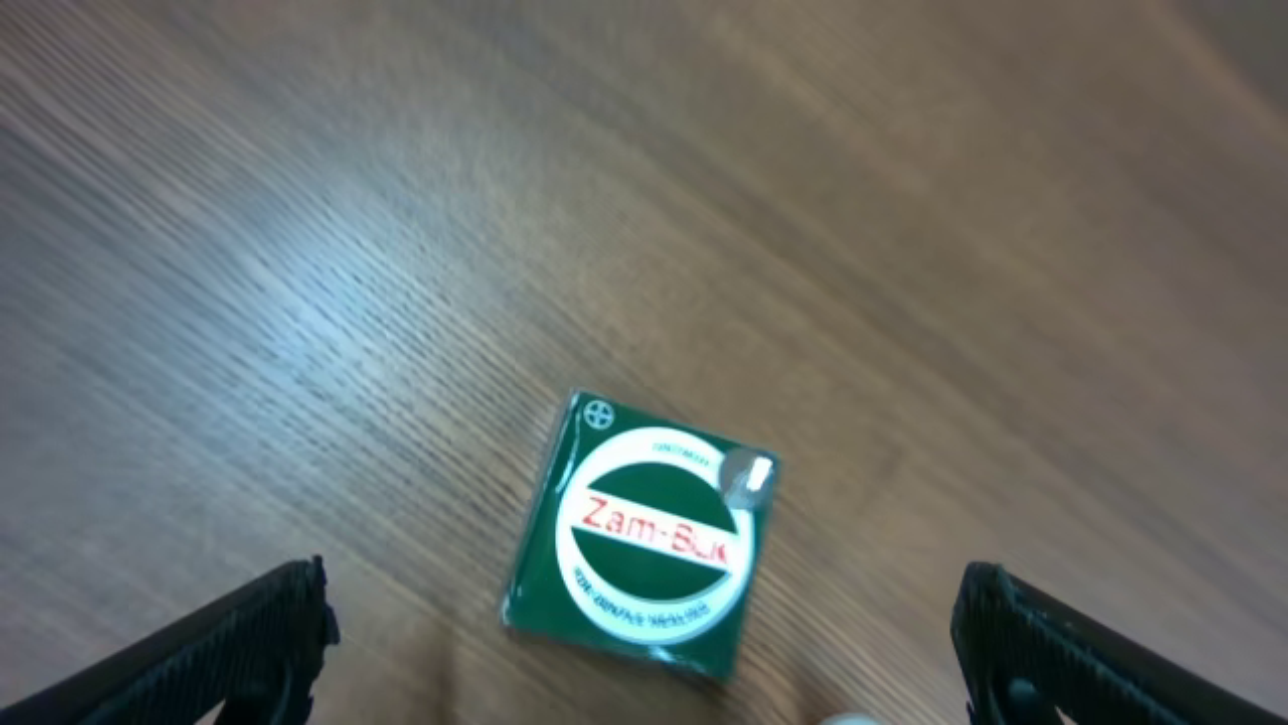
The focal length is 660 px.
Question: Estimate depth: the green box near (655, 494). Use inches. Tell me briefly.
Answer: Looks like 6.7 inches.

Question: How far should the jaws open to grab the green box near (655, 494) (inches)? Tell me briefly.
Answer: Close to 2.4 inches.

